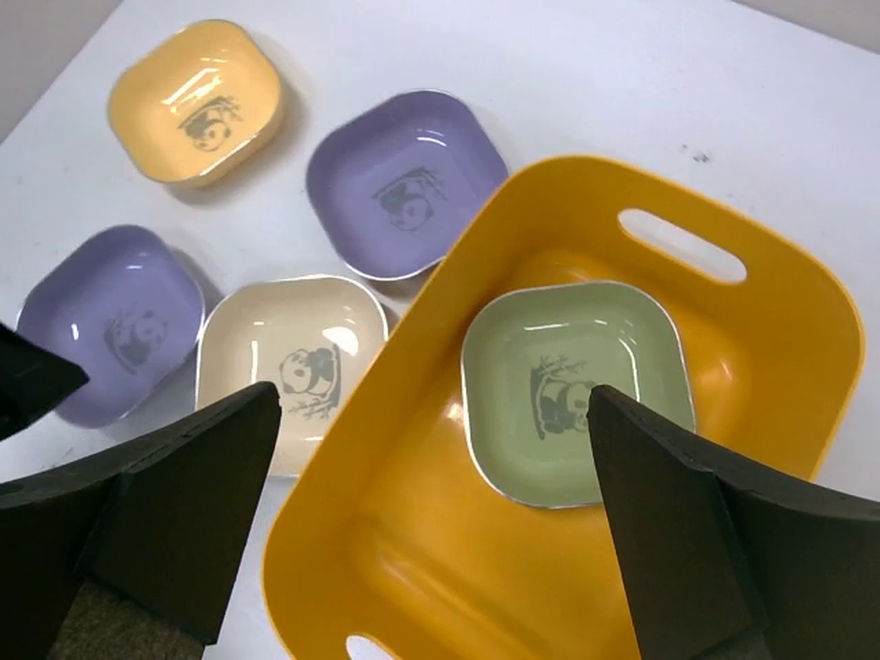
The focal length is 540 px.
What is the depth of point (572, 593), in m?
0.35
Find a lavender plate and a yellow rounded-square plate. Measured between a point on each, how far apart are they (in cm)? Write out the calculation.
Lavender plate: pixel (399, 179), depth ≈ 44.4 cm
Yellow rounded-square plate: pixel (194, 109), depth ≈ 49.0 cm
Difference across the image ≈ 20.8 cm
Depth difference = 49.0 - 44.4 = 4.6 cm
Straight-line distance = √(difference across the image² + depth difference²) = √(20.8² + 4.6²) = 21.3 cm
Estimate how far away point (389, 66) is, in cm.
47.5
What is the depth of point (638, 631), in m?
0.11
